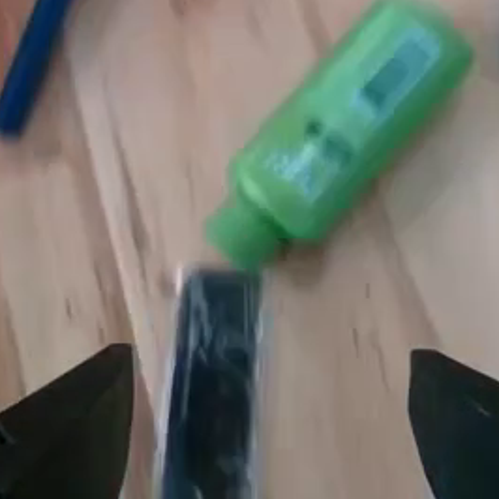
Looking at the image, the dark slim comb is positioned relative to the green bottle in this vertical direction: down.
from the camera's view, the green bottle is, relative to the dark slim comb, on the right.
